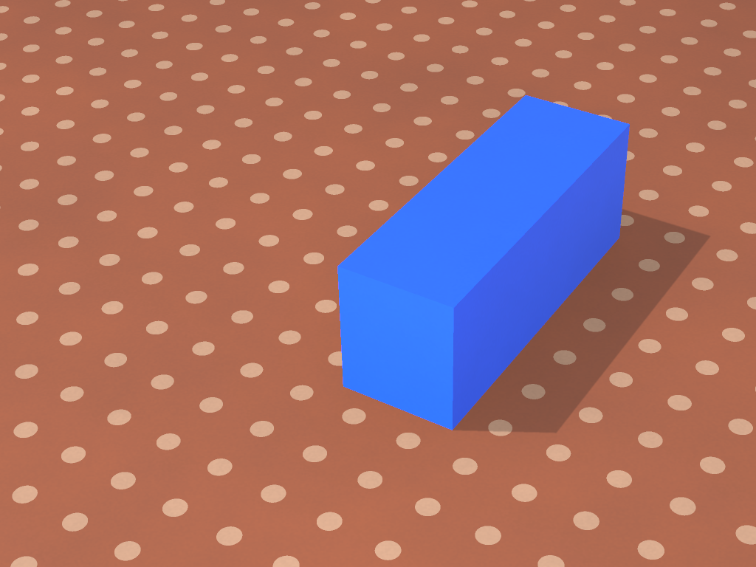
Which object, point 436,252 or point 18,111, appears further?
point 18,111

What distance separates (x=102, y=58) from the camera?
498 millimetres

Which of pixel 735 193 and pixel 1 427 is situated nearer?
pixel 1 427

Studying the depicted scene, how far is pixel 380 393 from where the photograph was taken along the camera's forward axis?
35.3cm

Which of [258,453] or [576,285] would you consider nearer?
[258,453]

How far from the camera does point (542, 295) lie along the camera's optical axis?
1.212 feet

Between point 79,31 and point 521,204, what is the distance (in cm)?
22.1

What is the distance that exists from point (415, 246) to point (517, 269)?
25mm

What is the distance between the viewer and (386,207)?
422 mm

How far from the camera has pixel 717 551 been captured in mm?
314

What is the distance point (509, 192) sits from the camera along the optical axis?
0.361 m

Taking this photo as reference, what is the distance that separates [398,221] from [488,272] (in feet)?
0.095

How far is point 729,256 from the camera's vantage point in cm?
39.9

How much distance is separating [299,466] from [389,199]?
0.366 ft

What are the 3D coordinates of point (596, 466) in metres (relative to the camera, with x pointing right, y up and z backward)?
(0.049, -0.041, -0.335)

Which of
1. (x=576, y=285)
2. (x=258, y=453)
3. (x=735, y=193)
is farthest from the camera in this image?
(x=735, y=193)

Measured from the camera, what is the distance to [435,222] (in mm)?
351

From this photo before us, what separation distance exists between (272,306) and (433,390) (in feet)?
0.205

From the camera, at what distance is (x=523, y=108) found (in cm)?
39.3

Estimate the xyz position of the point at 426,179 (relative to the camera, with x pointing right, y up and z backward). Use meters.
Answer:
(0.014, 0.030, -0.433)

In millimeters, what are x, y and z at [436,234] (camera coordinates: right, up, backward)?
(14, 11, -347)

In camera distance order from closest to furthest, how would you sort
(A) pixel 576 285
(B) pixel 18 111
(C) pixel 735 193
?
(A) pixel 576 285 → (C) pixel 735 193 → (B) pixel 18 111

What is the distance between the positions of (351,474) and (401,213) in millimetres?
64
